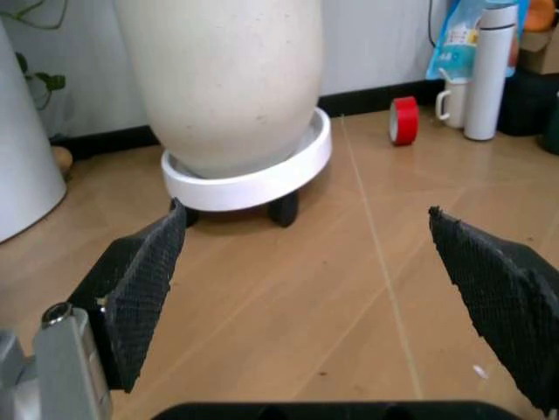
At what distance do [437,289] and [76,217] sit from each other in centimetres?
86.6

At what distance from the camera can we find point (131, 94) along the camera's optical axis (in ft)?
3.38

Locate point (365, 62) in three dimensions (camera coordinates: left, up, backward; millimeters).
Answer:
(-285, 366, -929)

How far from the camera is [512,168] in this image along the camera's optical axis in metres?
0.61

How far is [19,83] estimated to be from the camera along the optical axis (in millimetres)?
737

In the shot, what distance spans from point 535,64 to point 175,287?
86.6cm

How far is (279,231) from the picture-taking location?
0.58 metres

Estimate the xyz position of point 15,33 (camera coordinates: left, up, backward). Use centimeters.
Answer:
(92.0, 46.2, -97.4)

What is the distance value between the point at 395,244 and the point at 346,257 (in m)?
0.09

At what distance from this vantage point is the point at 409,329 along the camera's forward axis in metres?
0.38

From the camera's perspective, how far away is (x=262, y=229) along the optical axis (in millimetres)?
593

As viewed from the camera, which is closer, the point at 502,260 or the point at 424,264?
the point at 502,260

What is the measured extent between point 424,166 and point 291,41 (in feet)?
1.32

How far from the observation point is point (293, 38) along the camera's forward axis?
466mm

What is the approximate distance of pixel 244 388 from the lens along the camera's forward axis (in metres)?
0.36

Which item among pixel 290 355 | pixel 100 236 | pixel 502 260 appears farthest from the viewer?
pixel 100 236

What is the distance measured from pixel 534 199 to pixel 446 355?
0.36 meters

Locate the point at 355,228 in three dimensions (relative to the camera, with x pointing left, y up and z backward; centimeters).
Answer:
(-14.8, -2.5, -55.0)

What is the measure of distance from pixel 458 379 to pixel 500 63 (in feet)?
1.92

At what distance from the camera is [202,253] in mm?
566

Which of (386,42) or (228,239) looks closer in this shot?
(228,239)

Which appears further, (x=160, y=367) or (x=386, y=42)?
(x=386, y=42)

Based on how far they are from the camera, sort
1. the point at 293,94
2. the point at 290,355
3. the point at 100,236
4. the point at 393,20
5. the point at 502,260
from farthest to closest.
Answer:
1. the point at 393,20
2. the point at 100,236
3. the point at 293,94
4. the point at 290,355
5. the point at 502,260
